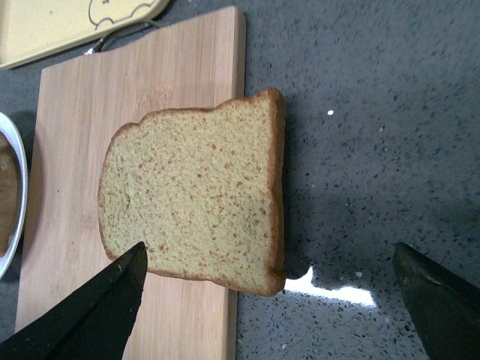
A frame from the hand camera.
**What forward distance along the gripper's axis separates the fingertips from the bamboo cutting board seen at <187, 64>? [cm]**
15.9cm

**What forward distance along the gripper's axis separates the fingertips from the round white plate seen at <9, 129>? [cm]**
21.3cm

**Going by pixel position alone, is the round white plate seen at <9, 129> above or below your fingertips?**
Above

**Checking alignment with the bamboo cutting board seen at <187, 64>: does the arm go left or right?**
Left

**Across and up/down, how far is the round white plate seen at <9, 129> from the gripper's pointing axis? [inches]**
Left by 9.6in; down by 1.3in

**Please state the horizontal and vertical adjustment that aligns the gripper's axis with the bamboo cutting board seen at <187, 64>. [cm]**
Left by 4.7cm; up by 3.6cm

